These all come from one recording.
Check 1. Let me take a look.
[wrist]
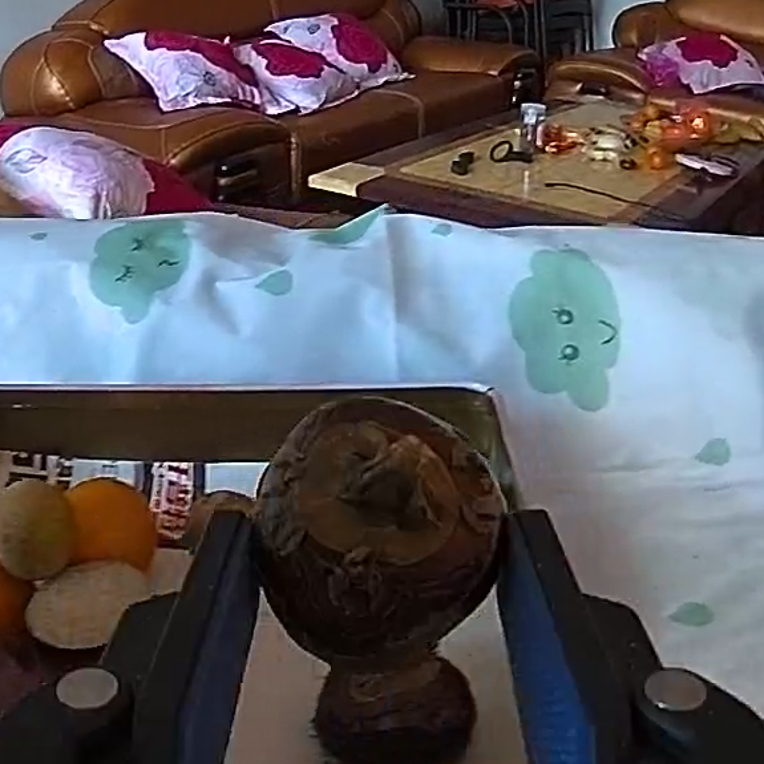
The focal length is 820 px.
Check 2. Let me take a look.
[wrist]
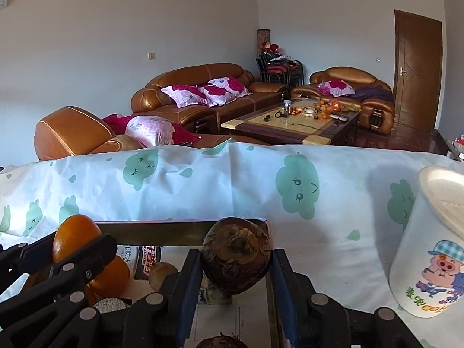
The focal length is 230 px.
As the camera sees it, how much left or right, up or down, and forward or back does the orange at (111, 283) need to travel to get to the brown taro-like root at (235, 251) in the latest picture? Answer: right 9.3 centimetres / up 3.8 centimetres / back 3.3 centimetres
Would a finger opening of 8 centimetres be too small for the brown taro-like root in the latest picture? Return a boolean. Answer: false
